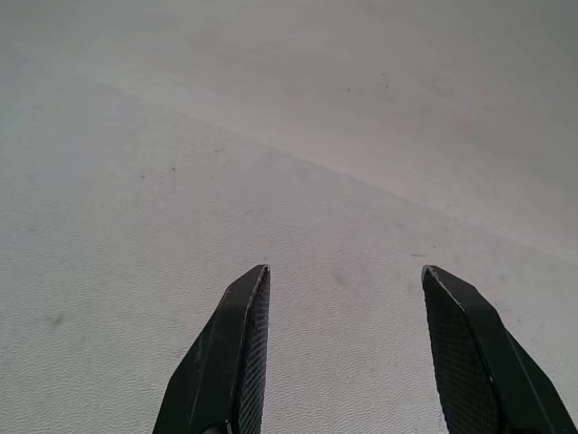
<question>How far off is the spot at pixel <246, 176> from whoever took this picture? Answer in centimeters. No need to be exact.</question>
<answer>26</answer>
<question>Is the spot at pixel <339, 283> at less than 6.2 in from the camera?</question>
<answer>no</answer>
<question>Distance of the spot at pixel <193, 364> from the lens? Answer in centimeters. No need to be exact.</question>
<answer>7</answer>
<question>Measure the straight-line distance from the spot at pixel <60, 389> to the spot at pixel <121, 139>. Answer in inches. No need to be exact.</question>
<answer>5</answer>
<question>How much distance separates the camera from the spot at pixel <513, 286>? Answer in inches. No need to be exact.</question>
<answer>11</answer>
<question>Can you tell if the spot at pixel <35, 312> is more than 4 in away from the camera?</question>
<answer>yes</answer>
